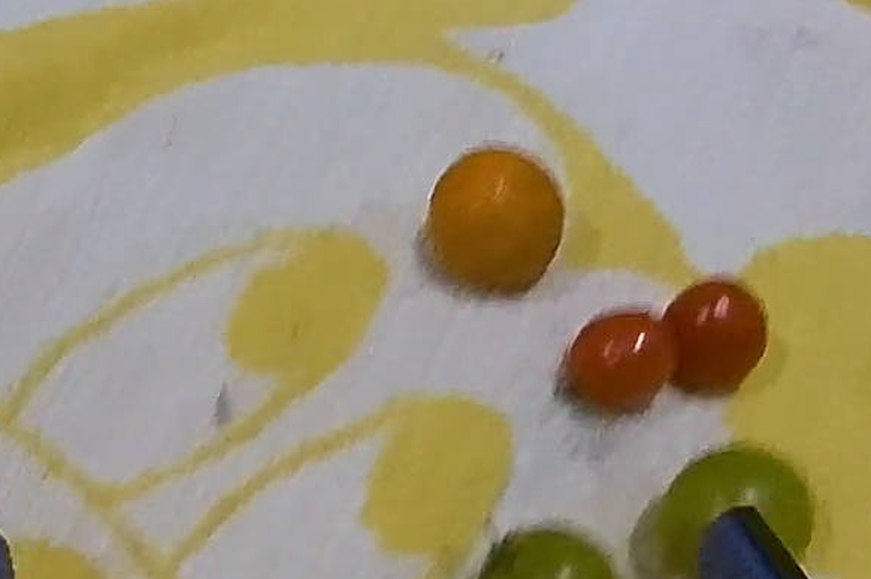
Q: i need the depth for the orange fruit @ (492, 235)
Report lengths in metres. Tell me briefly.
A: Roughly 0.244 metres.
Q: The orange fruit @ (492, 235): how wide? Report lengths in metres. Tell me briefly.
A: Close to 0.038 metres.
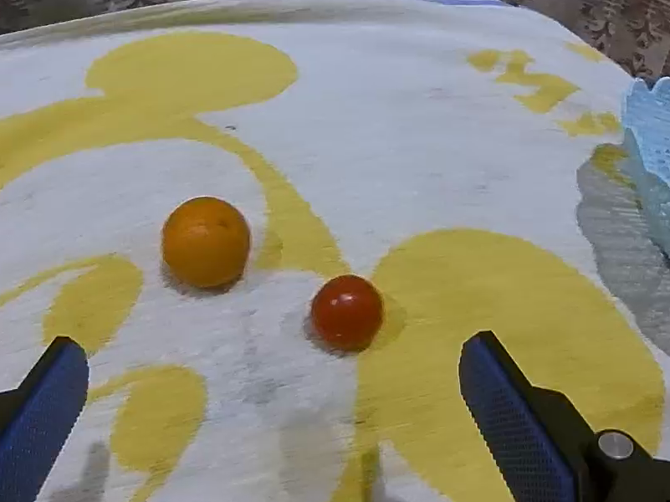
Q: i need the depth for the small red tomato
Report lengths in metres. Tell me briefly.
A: Roughly 0.192 metres.
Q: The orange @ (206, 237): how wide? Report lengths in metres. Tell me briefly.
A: Close to 0.037 metres.
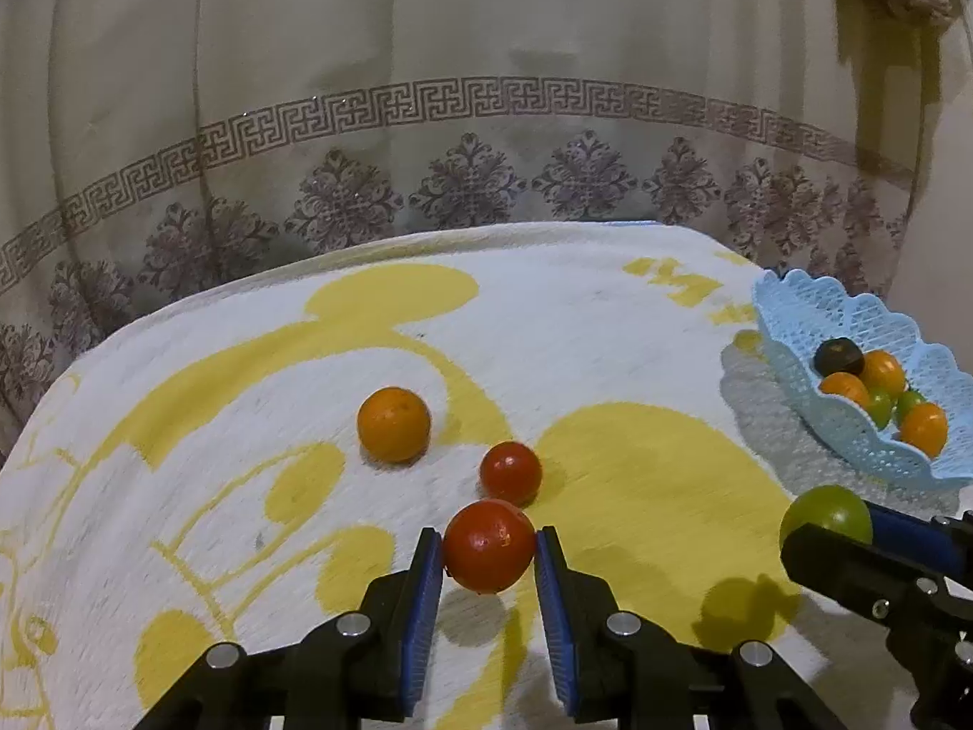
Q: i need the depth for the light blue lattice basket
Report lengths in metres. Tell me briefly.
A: Roughly 0.272 metres.
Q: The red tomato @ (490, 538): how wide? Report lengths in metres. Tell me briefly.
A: Close to 0.025 metres.
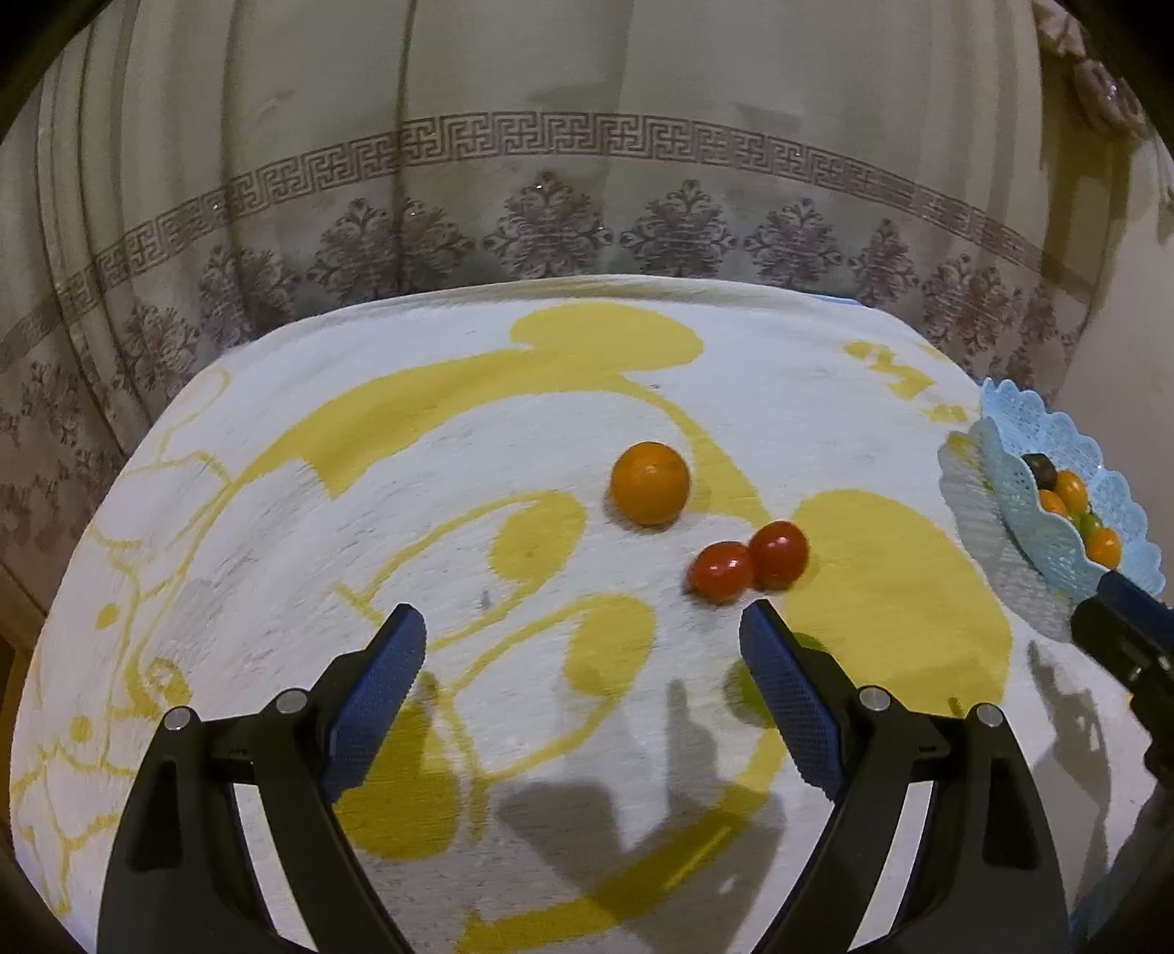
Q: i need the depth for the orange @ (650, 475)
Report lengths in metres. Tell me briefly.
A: Roughly 0.201 metres.
